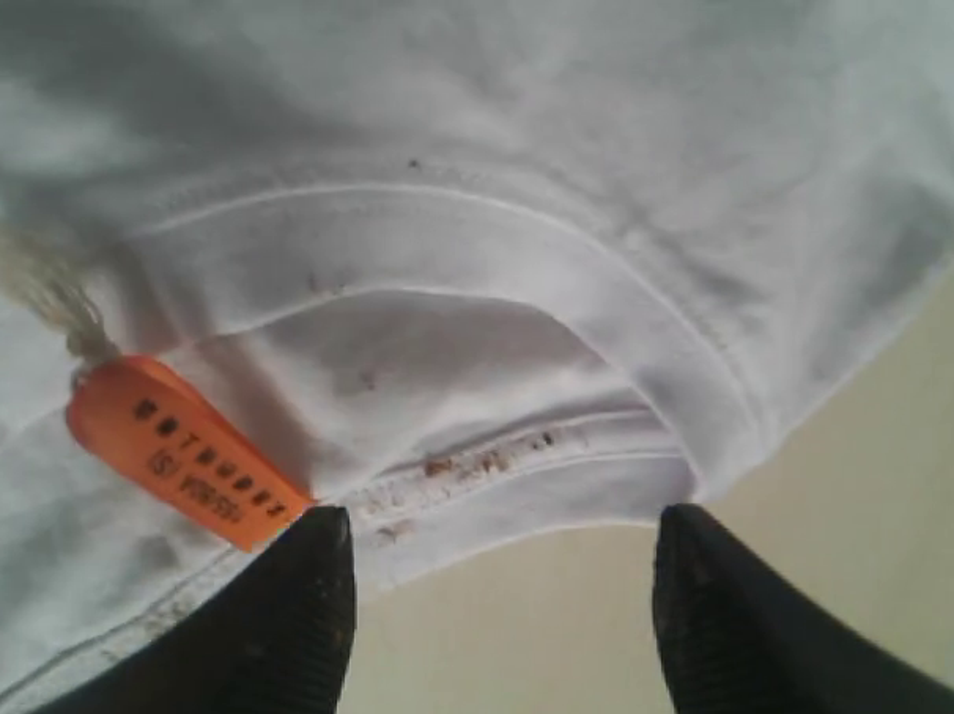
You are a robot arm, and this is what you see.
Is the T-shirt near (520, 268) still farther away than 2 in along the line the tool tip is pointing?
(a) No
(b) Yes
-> a
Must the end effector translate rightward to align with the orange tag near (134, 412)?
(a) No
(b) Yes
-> a
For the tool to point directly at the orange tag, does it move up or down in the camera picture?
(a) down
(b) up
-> b
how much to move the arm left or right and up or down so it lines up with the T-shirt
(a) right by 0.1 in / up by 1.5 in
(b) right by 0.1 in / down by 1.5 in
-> a
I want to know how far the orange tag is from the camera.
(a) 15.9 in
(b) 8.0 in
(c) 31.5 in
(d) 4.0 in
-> d
